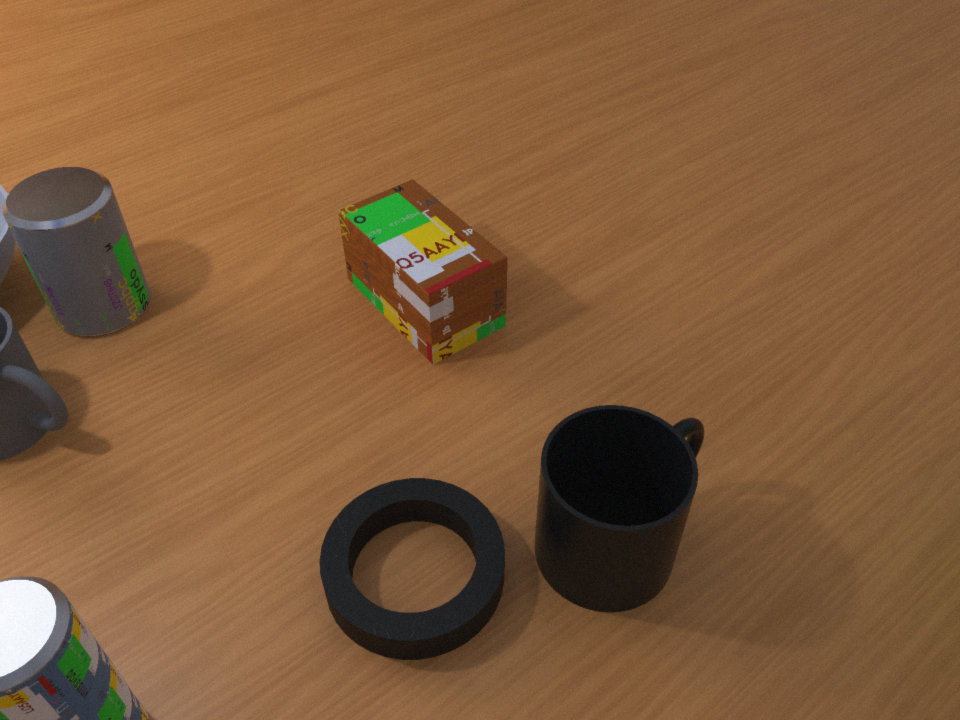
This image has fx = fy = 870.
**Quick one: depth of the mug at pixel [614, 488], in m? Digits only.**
0.561

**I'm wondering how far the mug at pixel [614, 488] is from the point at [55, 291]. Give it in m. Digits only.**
0.425

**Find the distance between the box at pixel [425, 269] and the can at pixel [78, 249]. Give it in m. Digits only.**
0.244

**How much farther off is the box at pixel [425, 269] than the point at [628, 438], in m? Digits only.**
0.096

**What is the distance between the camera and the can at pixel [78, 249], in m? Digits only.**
0.613

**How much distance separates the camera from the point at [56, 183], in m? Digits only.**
0.625

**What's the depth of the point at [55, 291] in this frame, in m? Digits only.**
0.636

